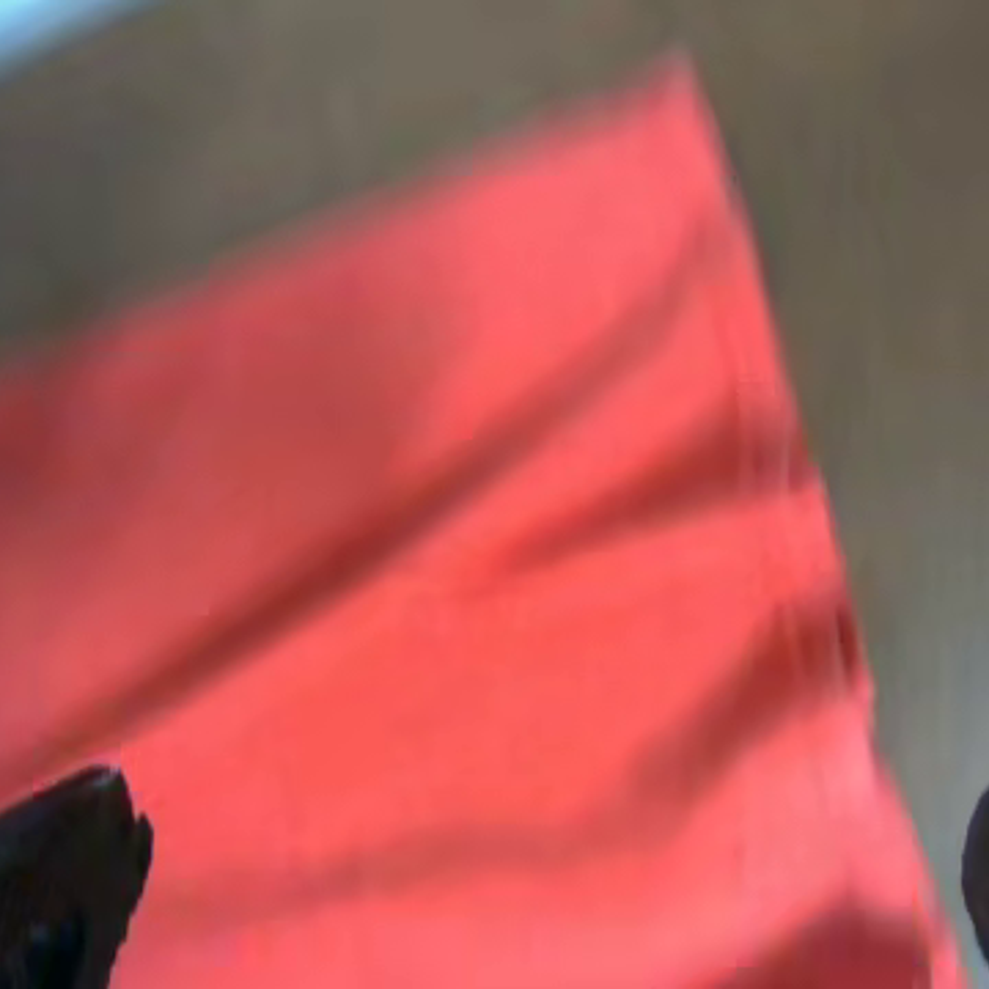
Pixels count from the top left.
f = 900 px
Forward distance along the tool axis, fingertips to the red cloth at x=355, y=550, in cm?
18.2 cm
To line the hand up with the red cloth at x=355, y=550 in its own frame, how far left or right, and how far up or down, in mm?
65 mm left, then 66 mm down
